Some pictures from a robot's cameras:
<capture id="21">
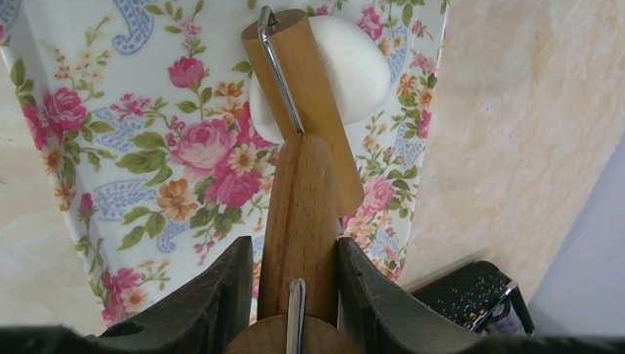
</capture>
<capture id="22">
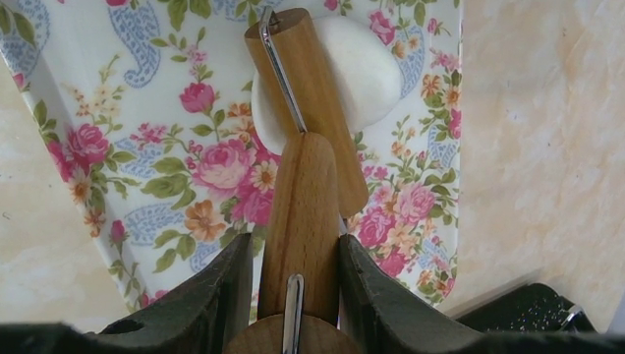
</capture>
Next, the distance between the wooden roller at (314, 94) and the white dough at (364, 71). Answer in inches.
1.4 inches
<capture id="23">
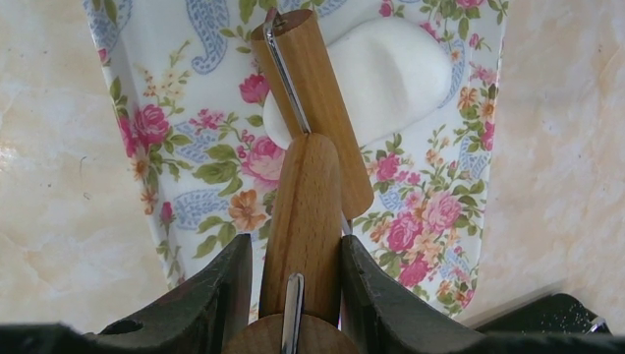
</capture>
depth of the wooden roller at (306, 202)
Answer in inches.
5.5 inches
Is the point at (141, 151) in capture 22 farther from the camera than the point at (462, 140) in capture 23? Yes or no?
No
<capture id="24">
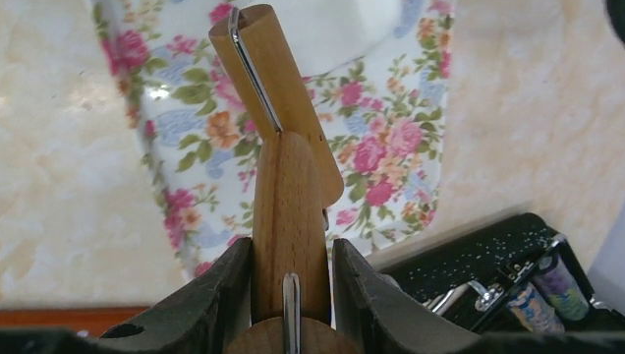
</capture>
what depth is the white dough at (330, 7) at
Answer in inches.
10.1 inches
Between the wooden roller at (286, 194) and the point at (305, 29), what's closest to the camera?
The wooden roller at (286, 194)
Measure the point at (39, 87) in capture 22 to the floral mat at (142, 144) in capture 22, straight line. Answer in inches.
1.8 inches
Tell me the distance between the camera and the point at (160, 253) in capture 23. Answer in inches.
8.2 inches
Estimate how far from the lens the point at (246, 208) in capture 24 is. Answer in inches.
11.7 inches
